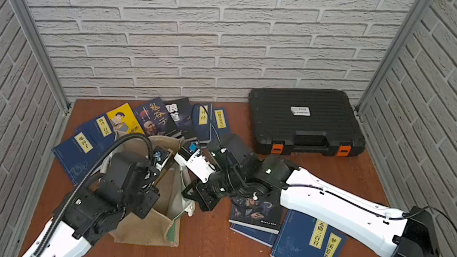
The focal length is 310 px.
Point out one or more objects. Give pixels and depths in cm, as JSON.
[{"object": "black plastic tool case", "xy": [297, 120], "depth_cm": 110.1}]
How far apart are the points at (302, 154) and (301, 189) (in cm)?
60.5
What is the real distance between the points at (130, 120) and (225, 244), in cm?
55.7
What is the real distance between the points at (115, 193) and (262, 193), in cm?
25.1
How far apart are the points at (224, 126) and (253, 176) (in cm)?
61.3
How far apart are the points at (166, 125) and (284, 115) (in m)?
0.424
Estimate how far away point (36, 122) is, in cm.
107.0
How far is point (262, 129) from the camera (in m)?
1.082
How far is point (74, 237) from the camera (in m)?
0.455
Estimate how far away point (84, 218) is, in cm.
47.1
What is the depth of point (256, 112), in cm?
112.9
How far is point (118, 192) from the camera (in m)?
0.523
